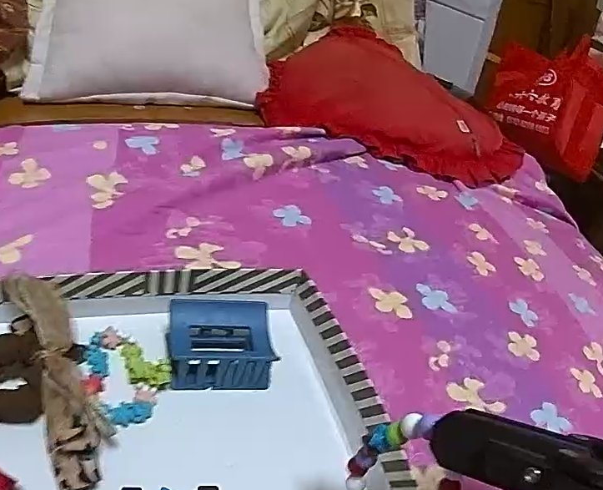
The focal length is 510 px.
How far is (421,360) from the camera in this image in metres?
0.375

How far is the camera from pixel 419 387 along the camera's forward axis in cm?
34.9

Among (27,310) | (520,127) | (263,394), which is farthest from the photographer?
(520,127)

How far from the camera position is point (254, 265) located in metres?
0.414

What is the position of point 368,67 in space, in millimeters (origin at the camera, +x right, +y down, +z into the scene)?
(120, -294, 810)

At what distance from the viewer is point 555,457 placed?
12.2 centimetres

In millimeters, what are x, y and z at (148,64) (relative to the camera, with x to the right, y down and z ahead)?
(-222, -294, 755)

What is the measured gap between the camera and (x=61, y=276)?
0.948 feet

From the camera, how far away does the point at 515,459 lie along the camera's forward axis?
0.430 feet

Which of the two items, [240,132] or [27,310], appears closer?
[27,310]

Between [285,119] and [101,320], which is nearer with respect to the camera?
[101,320]

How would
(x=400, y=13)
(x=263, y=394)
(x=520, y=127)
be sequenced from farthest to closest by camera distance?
(x=520, y=127)
(x=400, y=13)
(x=263, y=394)

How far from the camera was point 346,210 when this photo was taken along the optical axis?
0.539 m

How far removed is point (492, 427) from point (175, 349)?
192 millimetres

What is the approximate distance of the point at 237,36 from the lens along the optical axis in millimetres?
847

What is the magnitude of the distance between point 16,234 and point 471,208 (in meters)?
0.531

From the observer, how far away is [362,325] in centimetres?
38.6

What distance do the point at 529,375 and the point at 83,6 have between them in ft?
2.674

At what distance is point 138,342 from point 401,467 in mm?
177

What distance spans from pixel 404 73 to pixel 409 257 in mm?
443

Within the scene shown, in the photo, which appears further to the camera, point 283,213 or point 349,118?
point 349,118

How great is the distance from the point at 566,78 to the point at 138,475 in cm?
127.5

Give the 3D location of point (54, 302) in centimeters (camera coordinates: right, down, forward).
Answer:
(-13.8, 2.9, 26.4)
